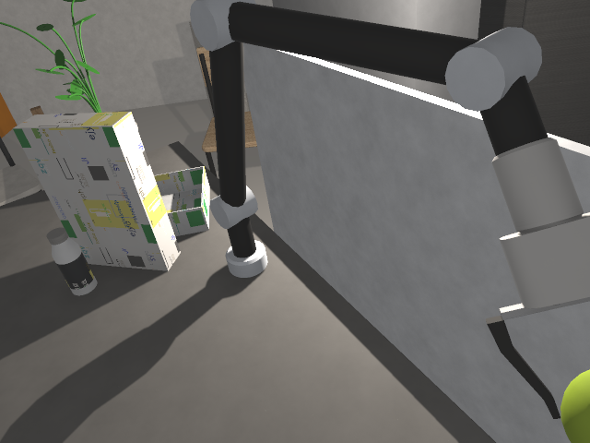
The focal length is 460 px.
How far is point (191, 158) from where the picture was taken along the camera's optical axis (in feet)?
3.856

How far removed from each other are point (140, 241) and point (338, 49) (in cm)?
50.8

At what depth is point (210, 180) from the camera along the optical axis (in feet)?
3.504

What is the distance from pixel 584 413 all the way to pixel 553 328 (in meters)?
0.385

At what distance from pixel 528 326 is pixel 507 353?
40.7cm

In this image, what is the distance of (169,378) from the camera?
2.071 feet

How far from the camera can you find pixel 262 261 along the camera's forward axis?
77.4cm

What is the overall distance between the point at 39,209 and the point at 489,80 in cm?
102.6

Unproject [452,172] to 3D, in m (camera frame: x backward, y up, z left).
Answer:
(-0.743, 0.078, -0.247)

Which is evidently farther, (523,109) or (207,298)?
(207,298)

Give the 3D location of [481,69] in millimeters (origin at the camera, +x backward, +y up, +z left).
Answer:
(-368, 118, -145)

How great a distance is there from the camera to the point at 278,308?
712mm

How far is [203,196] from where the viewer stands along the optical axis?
916mm

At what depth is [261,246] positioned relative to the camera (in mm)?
785

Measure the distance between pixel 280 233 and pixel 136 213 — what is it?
84.7 centimetres

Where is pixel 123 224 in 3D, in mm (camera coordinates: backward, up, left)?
(-776, -6, 292)

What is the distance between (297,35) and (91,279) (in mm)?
573

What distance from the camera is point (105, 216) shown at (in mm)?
775

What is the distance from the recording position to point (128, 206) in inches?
29.37

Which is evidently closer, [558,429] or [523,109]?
[523,109]

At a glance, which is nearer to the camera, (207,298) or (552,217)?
(552,217)
